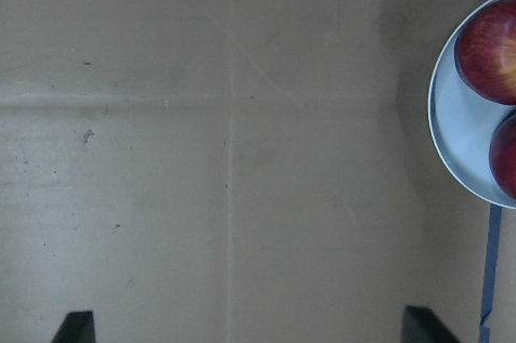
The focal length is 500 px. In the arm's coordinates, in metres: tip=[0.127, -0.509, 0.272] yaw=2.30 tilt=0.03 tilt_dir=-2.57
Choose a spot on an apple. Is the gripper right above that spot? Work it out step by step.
Apple: pixel (503, 48)
Spot straight below the gripper: (223, 184)
Offset right in the picture ≈ 0.193 m
Offset up in the picture ≈ 0.102 m
Picture right, in the arm's axes = (cos(yaw), sin(yaw)) = (cos(2.30), sin(2.30)) = (-0.666, 0.746)
Picture up, in the arm's axes = (-sin(yaw), cos(yaw)) = (-0.746, -0.666)
Move = offset right * picture right + offset up * picture up = 0.193 * (-0.666, 0.746) + 0.102 * (-0.746, -0.666) = (-0.205, 0.076) m
New position = tip + move = (0.127, -0.509) + (-0.205, 0.076) = (-0.078, -0.433) m
Distance to move = sqrt((-0.205)^2 + 0.076^2) = 0.219 m
Lined up (within 0.02 m)? 0.219 >= 0.02, so no
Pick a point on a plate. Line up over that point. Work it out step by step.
Plate: pixel (464, 118)
Spot straight below the gripper: (223, 184)
Offset right in the picture ≈ 0.199 m
Offset up in the picture ≈ 0.052 m
Picture right, in the arm's axes = (cos(yaw), sin(yaw)) = (cos(2.30), sin(2.30)) = (-0.666, 0.746)
Picture up, in the arm's axes = (-sin(yaw), cos(yaw)) = (-0.746, -0.666)
Move = offset right * picture right + offset up * picture up = 0.199 * (-0.666, 0.746) + 0.052 * (-0.746, -0.666) = (-0.171, 0.114) m
New position = tip + move = (0.127, -0.509) + (-0.171, 0.114) = (-0.044, -0.395) m
Distance to move = sqrt((-0.171)^2 + 0.114^2) = 0.206 m
Lined up before the move (within 0.02 m)? 0.206 >= 0.02, so no
